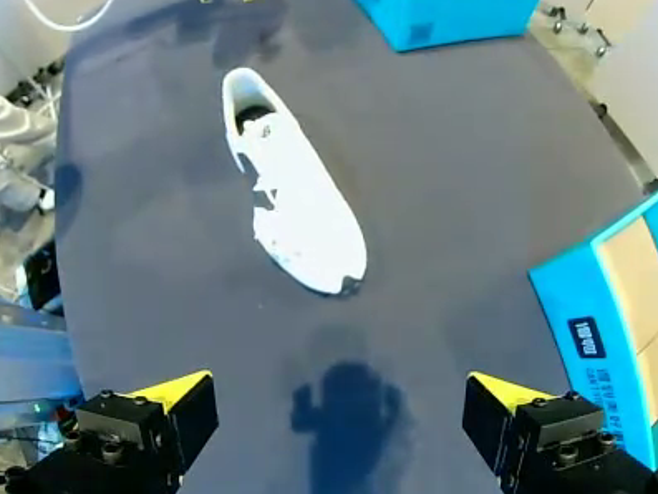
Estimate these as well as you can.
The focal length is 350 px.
How far away from the viewer does the spot at pixel (131, 300) sit?
approximately 16.5 inches
Which is farther away in this picture, the spot at pixel (632, 193) or the empty box at (582, 325)?
the spot at pixel (632, 193)
Is the shoe at (294, 184) more in the foreground than the spot at pixel (574, 483)?
no
Which is further into the scene, the spot at pixel (491, 236) or the spot at pixel (365, 481)?
the spot at pixel (491, 236)
Tell which is farther away: the spot at pixel (597, 85) or the spot at pixel (116, 305).
the spot at pixel (597, 85)
